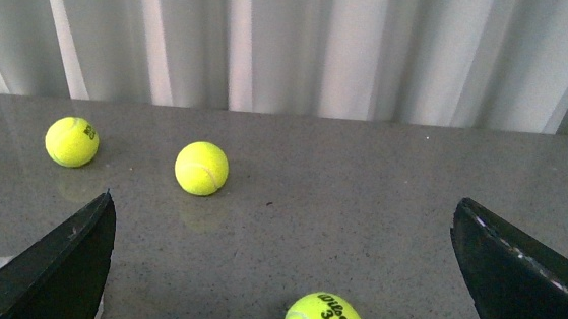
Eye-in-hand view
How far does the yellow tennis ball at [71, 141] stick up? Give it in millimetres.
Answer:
64 mm
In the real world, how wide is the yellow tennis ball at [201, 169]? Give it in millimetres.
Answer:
65 mm
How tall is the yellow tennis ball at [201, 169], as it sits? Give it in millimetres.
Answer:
62 mm
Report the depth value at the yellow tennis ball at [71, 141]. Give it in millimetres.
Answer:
531 mm
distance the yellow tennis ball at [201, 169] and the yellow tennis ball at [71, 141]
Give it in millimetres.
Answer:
184 mm
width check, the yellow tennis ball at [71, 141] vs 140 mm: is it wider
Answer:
no
